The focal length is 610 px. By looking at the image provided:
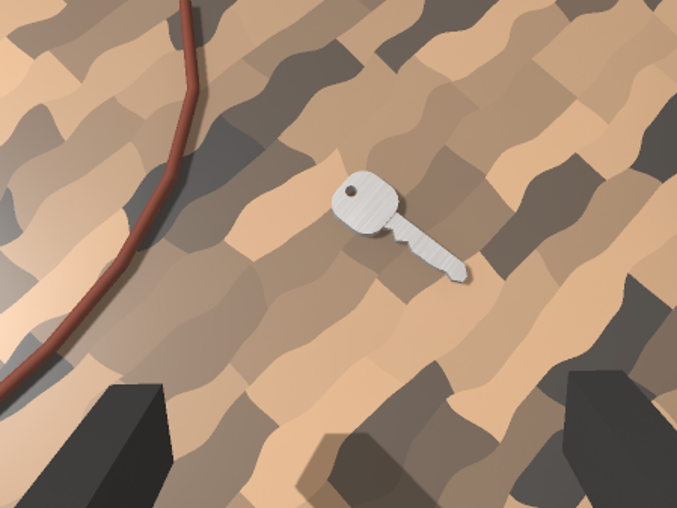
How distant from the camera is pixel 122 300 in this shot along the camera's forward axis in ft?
0.636

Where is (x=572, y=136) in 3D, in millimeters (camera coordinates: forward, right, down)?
(214, 83, -42)

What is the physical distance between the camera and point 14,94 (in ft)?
0.699

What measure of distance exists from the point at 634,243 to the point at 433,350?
0.078 meters

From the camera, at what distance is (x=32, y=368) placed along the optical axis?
184 mm

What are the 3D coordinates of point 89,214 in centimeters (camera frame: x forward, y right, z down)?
(20.1, -8.1, -1.3)

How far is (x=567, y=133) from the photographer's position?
0.214 m

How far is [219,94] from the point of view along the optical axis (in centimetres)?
21.5

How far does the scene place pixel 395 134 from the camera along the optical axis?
8.36 inches

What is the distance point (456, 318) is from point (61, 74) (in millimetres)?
159

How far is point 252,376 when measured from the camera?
0.618 feet

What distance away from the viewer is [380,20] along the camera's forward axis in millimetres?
225

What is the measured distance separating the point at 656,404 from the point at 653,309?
0.100 feet

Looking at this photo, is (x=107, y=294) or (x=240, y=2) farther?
(x=240, y=2)

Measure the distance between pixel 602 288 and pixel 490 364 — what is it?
4.6 cm
